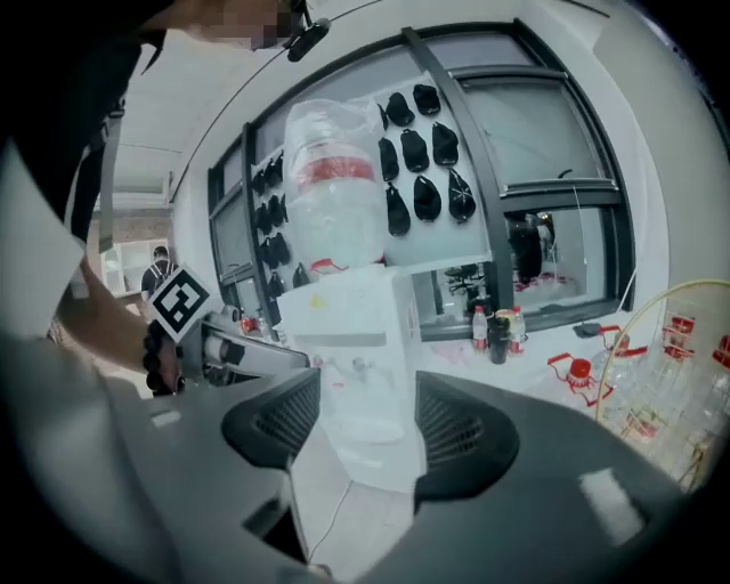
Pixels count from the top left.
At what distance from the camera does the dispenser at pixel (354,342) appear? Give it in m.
about 0.38 meters

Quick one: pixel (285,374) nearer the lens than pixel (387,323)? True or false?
true

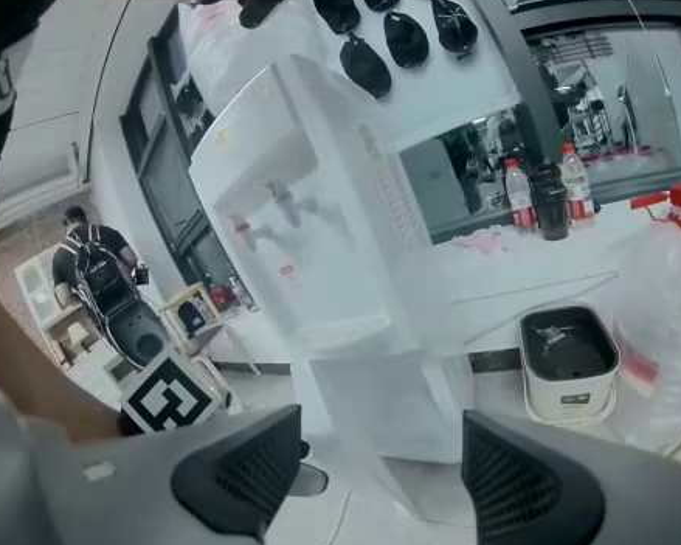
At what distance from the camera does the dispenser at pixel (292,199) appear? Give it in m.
about 0.32 meters

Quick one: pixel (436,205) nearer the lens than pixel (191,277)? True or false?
true

